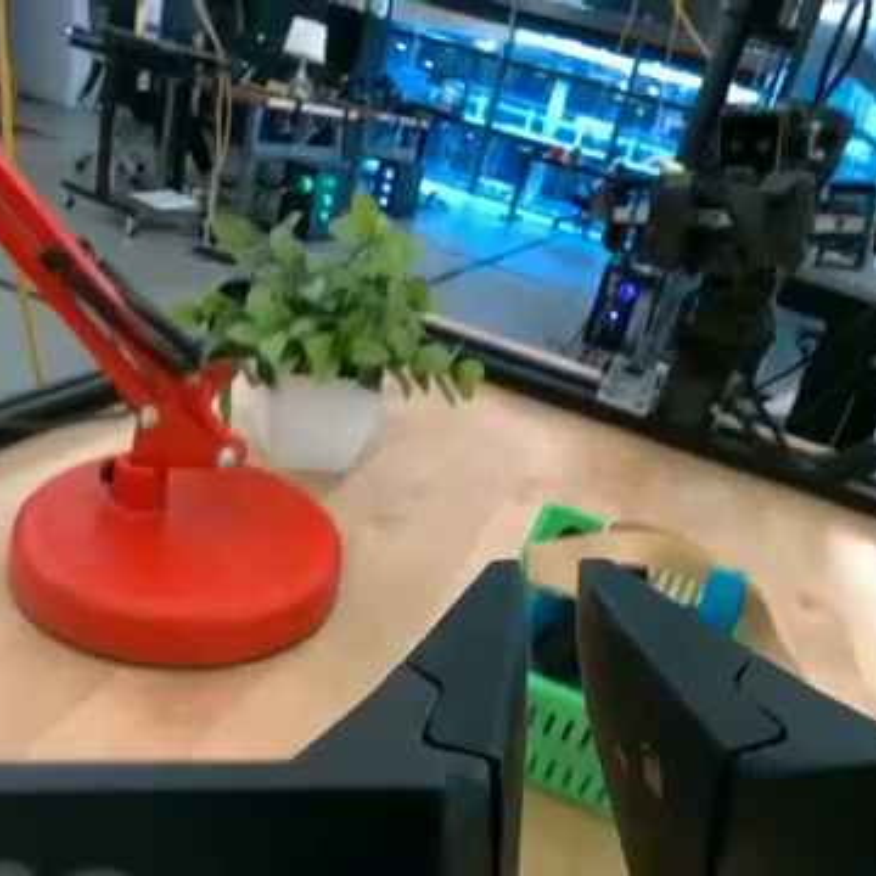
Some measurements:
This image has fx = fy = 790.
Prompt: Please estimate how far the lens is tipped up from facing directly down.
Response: 67 degrees

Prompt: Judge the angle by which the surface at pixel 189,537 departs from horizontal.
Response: 0 degrees

